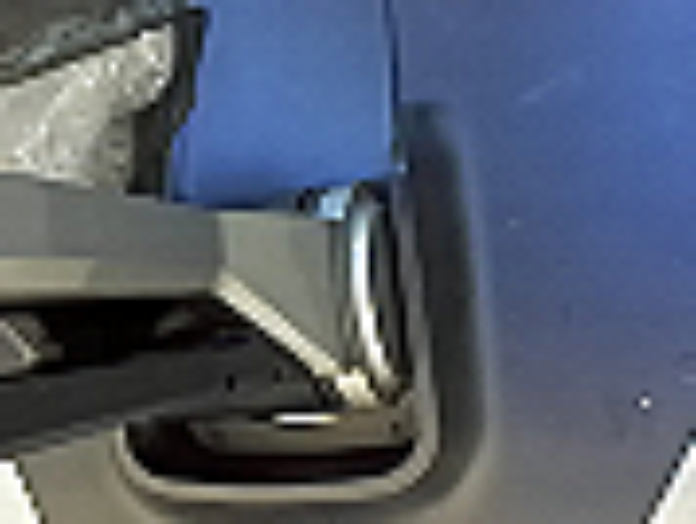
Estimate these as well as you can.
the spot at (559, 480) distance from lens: 0.37 metres
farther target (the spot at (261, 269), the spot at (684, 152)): the spot at (684, 152)
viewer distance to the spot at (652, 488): 0.36 metres
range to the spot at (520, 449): 0.38 metres
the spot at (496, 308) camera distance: 0.39 metres
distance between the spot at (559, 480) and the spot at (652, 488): 0.04 metres
